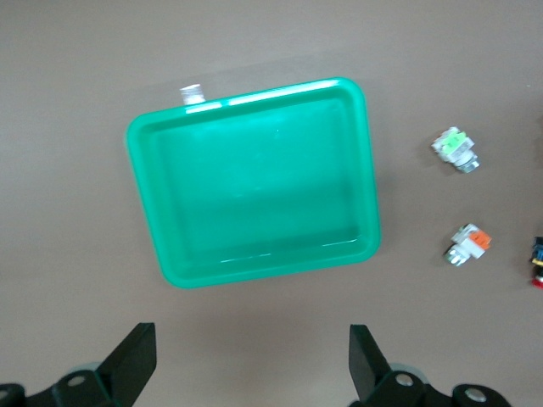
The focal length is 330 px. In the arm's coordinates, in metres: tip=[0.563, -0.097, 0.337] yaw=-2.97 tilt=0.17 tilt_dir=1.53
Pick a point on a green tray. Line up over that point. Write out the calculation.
Green tray: pixel (257, 181)
Going straight down, the gripper lands at: (274, 192)
Error right in the picture ~ -0.026 m
Error up in the picture ~ 0.016 m
Picture right, in the arm's axes = (cos(yaw), sin(yaw)) = (cos(-2.97), sin(-2.97)) = (-0.985, -0.171)
Picture up, in the arm's axes = (-sin(yaw), cos(yaw)) = (0.171, -0.985)
Move = error right * picture right + error up * picture up = -0.026 * (-0.985, -0.171) + 0.016 * (0.171, -0.985) = (0.028, -0.011) m
Goal = tip + move = (0.563, -0.097) + (0.028, -0.011) = (0.591, -0.108) m
Distance to move = sqrt(0.028**2 + (-0.011)**2) = 0.030 m
Lined up to begin with (within 0.02 m)? 0.030 >= 0.02, so no
